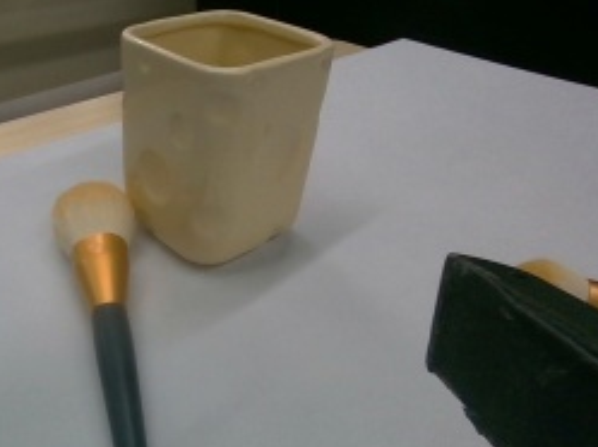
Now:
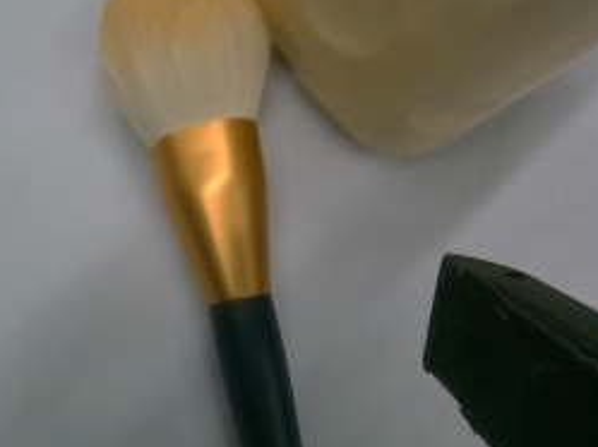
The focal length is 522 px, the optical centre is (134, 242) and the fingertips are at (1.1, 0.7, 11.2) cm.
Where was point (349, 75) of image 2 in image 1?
[168, 216]
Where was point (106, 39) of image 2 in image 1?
[54, 212]
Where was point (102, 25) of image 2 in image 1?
[53, 209]
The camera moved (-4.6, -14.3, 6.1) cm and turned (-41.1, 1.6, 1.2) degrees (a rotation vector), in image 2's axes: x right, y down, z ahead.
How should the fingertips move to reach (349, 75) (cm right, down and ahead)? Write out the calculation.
Same point in image 1: (168, 216)
Lens distortion: small
With the camera's turn undone = (168, 216) rotated by (41.1, -1.6, -1.2) degrees = (157, -262)
Parallax in y = -262 - 75 = -337 px
Pixels from centre = -262 - 242 = -504 px
Depth = (focal length * move down - pixels from centre * move ahead) / parallax = (522 * (-14.3) - (-504) * 6.1) / (-337) = (-7464.6 - (-3074.4)) / (-337) = -4390.2 / (-337) = 13.0 cm
Right of the camera = (x - centre x) * depth / focal length = (349 - 134) * 13.0 / 522 = 5.4 cm
Down from the camera = (y - centre y) * depth / focal length = (75 - 242) * 13.0 / 522 = -4.2 cm
From the fingertips = (right, down, depth) - fingertips = (5.4, -4.2, 13.0) - (1.1, 0.7, 11.2) = (4.3, -4.9, 1.8) cm
Between the fingers? no
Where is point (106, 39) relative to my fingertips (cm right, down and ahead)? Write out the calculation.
Same point in image 1: (54, 212)
Lens distortion: small
With the camera's turn undone = (54, 212) rotated by (41.1, -1.6, -1.2) degrees = (-3, -268)
Parallax in y = -268 - 39 = -307 px
Pixels from centre = -268 - 242 = -510 px
Depth = (focal length * move down - pixels from centre * move ahead) / parallax = (522 * (-14.3) - (-510) * 6.1) / (-307) = (-7464.6 - (-3111)) / (-307) = -4353.6 / (-307) = 14.2 cm
Right of the camera = (x - centre x) * depth / focal length = (106 - 134) * 14.2 / 522 = -0.8 cm
Down from the camera = (y - centre y) * depth / focal length = (39 - 242) * 14.2 / 522 = -5.5 cm
From the fingertips = (right, down, depth) - fingertips = (-0.8, -5.5, 14.2) - (1.1, 0.7, 11.2) = (-1.9, -6.2, 3.0) cm
Between the fingers? no
